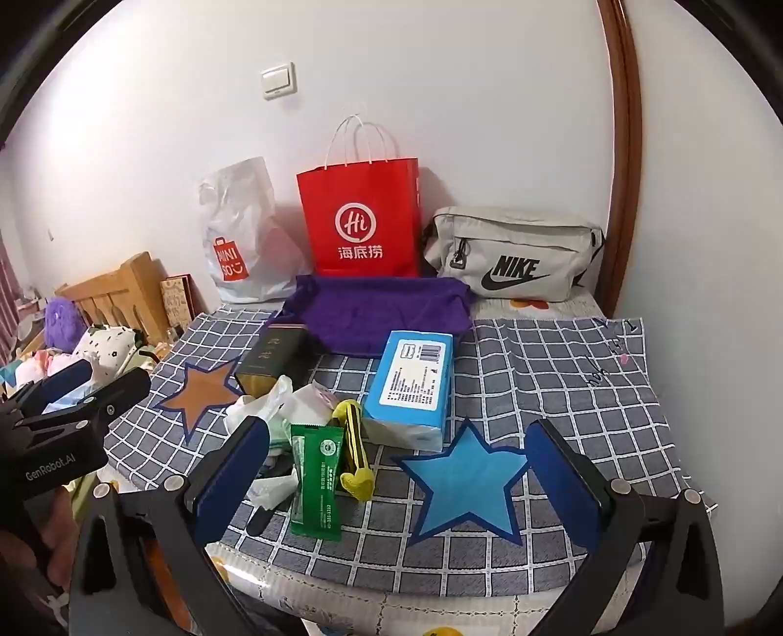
Before I do anything, I need to know how wide the blue tissue pack at 406,400 is.

4 inches

How long would a straight line from the white plastic bag at 254,261 to the blue tissue pack at 406,400 be?

17 inches

Which one is more distant from the lens: the purple cloth tray at 352,314 or the blue tissue pack at 406,400?

the purple cloth tray

Q: distance between the purple cloth tray at 352,314 and the red paper bag at 362,217?

8 inches

